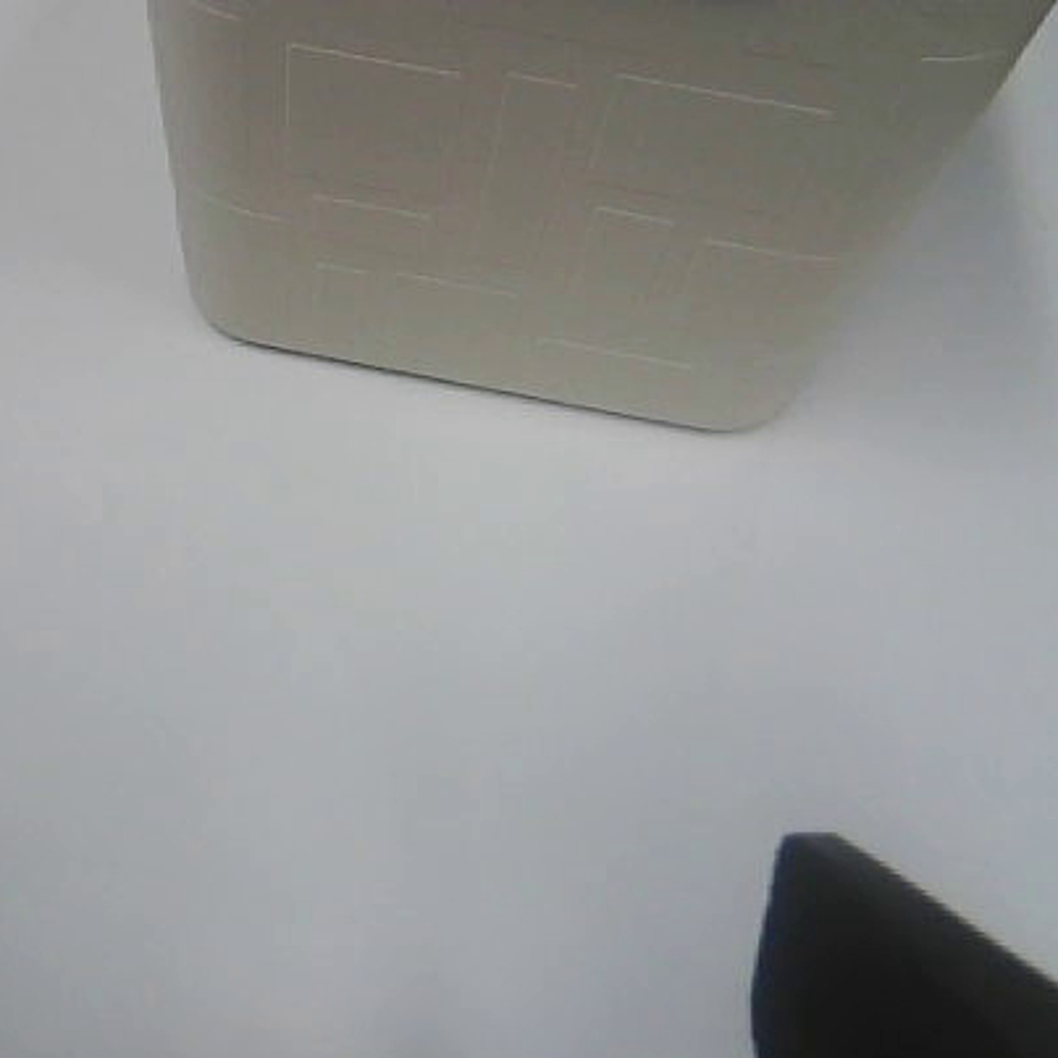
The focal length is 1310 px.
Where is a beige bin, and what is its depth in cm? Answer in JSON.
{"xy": [589, 211], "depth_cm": 31.5}
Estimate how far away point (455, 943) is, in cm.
29.1
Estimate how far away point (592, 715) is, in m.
0.329
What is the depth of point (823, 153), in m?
0.287
